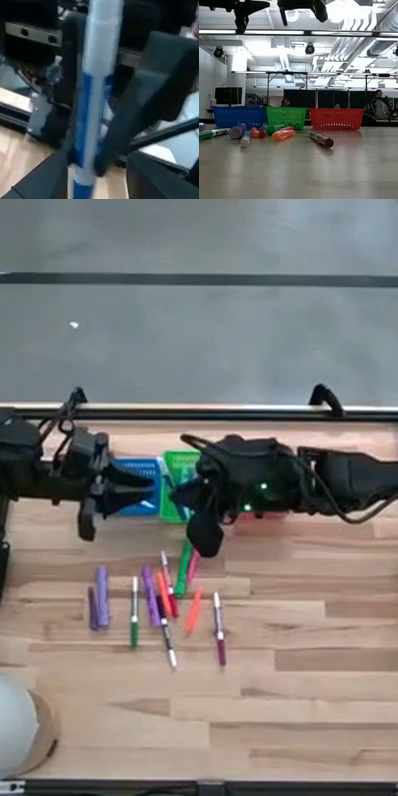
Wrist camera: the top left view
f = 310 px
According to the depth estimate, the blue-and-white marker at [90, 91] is 0.12 meters from the camera.
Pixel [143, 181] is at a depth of 0.09 meters.
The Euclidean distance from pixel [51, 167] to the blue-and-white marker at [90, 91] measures 0.04 meters.
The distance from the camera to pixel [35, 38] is 0.19 meters.
